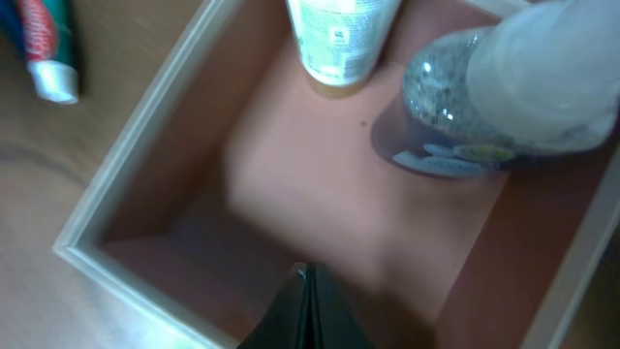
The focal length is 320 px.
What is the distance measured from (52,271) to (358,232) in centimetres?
22.2

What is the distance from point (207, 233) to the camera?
220mm

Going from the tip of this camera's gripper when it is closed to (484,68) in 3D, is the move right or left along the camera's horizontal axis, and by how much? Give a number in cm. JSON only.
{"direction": "right", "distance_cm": 6.3}

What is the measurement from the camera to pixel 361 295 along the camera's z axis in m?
0.209

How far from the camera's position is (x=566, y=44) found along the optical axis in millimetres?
90

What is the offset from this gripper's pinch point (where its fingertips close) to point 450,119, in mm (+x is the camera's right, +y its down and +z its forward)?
(59, -57, 33)

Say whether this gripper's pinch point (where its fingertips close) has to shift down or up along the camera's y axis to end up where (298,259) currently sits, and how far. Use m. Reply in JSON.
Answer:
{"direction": "down", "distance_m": 0.024}

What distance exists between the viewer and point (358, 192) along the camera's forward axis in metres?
0.218

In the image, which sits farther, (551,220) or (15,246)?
(15,246)

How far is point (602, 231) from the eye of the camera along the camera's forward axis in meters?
0.126

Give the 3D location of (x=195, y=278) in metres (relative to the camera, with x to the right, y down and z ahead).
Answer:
(-0.068, 0.065, 0.191)

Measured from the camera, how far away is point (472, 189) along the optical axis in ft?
0.698

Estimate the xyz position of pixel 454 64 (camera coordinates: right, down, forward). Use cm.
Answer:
(5.7, -4.2, 12.0)

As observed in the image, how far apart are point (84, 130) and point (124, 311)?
13.8cm

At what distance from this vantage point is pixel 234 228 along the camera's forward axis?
0.721 ft

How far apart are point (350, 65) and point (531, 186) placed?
126 mm

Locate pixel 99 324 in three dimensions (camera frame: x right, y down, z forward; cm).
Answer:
(-14.6, 10.7, 21.9)

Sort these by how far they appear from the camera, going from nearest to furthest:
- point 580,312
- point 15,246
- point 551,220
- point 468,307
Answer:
1. point 551,220
2. point 468,307
3. point 580,312
4. point 15,246

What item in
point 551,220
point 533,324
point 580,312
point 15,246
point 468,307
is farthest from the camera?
point 15,246

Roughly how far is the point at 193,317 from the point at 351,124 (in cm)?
15.4

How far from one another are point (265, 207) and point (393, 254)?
0.093 meters

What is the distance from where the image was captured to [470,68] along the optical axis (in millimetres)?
115

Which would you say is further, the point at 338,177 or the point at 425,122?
the point at 338,177

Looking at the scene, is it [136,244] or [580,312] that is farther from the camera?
[580,312]

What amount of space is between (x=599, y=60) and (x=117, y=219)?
0.207 metres

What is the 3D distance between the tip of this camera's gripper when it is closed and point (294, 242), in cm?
12.3

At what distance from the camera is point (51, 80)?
8.86 inches
